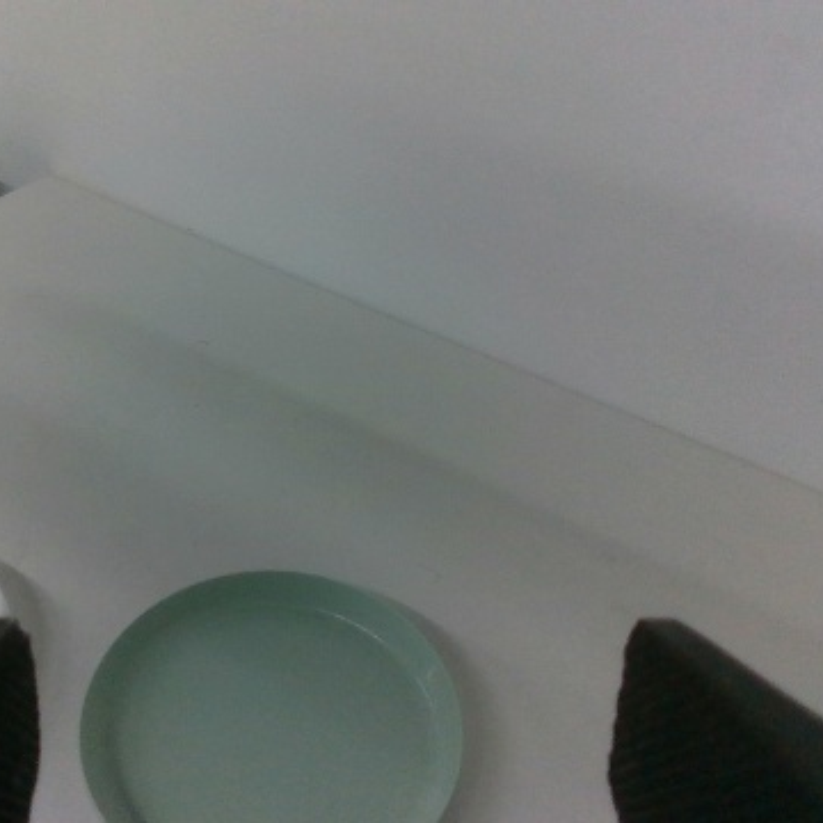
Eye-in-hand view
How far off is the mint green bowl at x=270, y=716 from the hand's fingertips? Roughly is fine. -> The fingertips are 42 centimeters from the mint green bowl at x=270, y=716.
